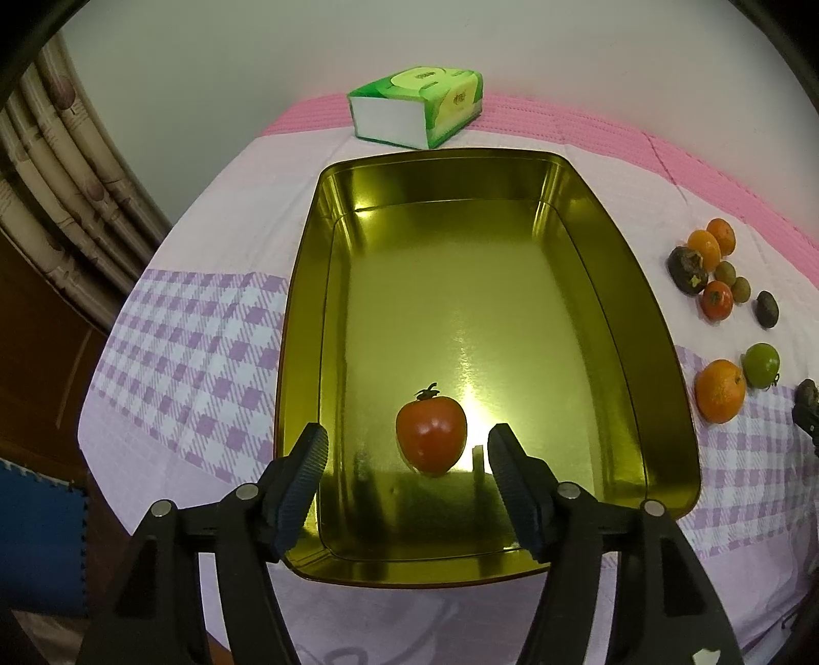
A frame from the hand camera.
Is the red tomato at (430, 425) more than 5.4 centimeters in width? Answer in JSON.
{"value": false}
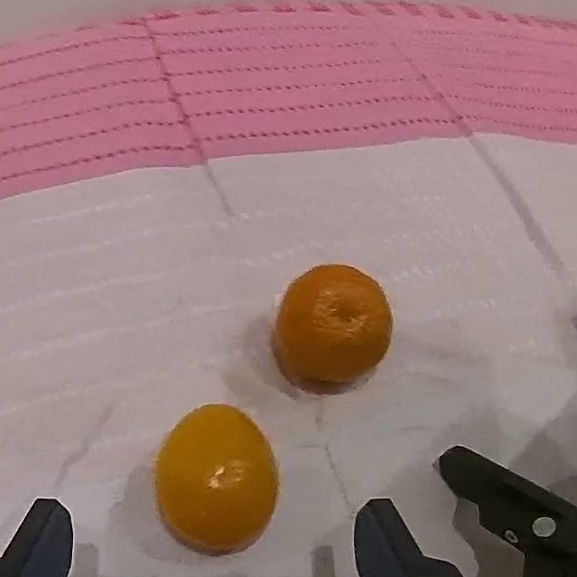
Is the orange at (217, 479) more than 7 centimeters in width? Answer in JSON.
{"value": false}
